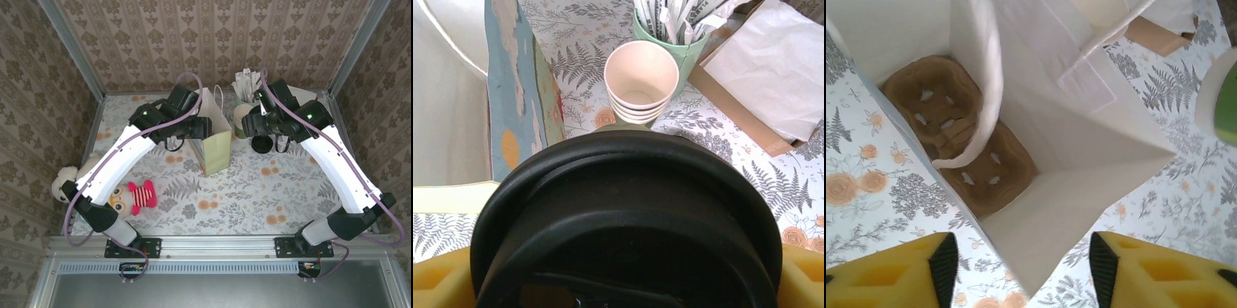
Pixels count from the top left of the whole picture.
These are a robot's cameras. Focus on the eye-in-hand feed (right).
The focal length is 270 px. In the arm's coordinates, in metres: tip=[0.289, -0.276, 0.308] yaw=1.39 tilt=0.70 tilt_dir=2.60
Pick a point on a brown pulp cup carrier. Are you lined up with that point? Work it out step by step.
Brown pulp cup carrier: pixel (957, 135)
Where the gripper would land if lowered straight down: (961, 209)
Error right in the picture: about -0.012 m
Error up in the picture: about 0.093 m
Picture right, in the arm's axes = (cos(yaw), sin(yaw)) = (cos(1.39), sin(1.39)) = (0.180, 0.984)
Picture up, in the arm's axes = (-sin(yaw), cos(yaw)) = (-0.984, 0.180)
Move = error right * picture right + error up * picture up = -0.012 * (0.180, 0.984) + 0.093 * (-0.984, 0.180) = (-0.094, 0.005) m
Target = tip + move = (0.289, -0.276) + (-0.094, 0.005) = (0.195, -0.271) m
Distance to move = sqrt((-0.094)^2 + 0.005^2) = 0.094 m
Lined up (within 0.02 m)? 0.094 >= 0.02, so no
